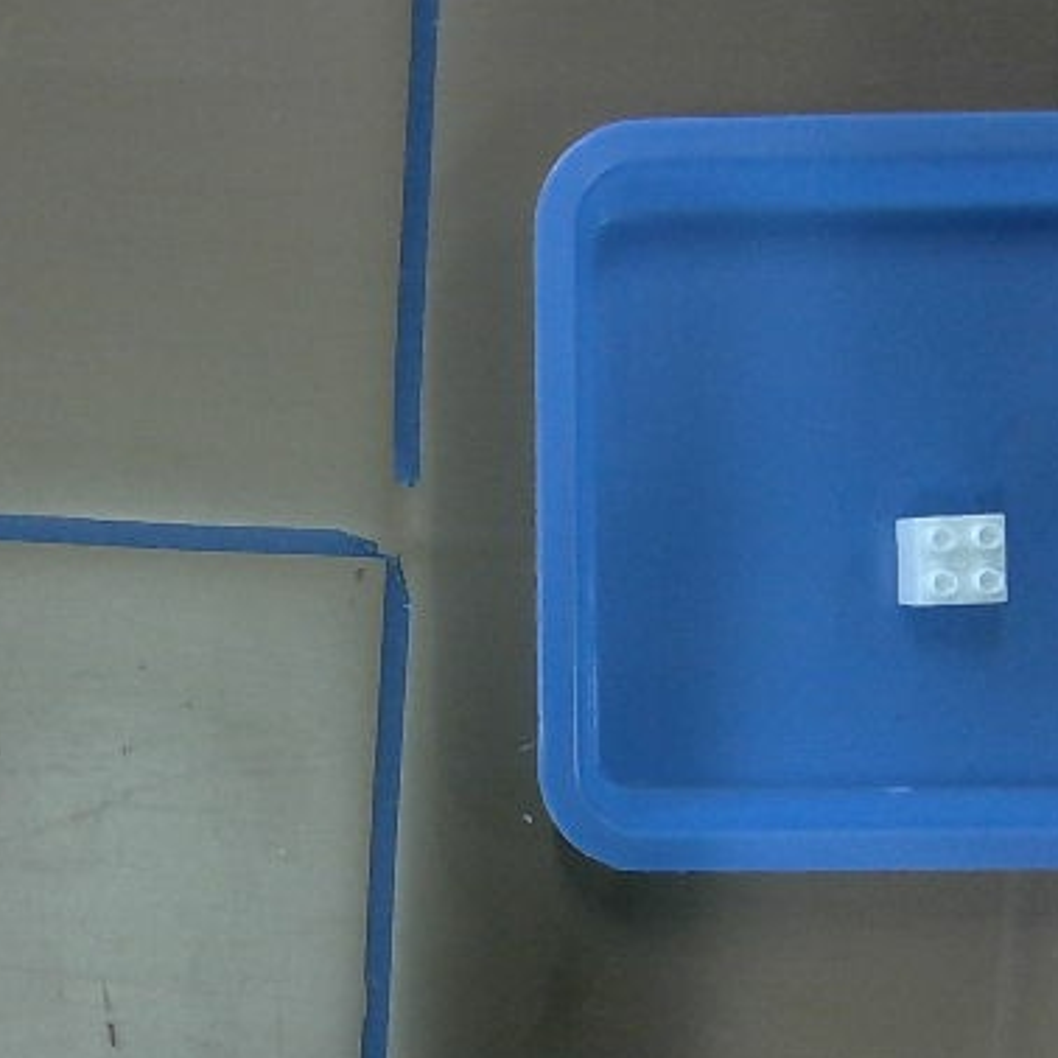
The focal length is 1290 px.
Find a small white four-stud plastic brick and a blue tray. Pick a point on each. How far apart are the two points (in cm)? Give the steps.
Small white four-stud plastic brick: pixel (953, 552), depth ≈ 46.6 cm
Blue tray: pixel (821, 328), depth ≈ 48.3 cm
Gap across the image ≈ 9.4 cm
Depth gap = 48.3 - 46.6 = 1.7 cm
Distance = √(gap across the image² + depth gap²) = √(9.4² + 1.7²) = 9.6 cm
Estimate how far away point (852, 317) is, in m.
0.482
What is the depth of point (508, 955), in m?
0.500
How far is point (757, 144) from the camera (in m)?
0.450
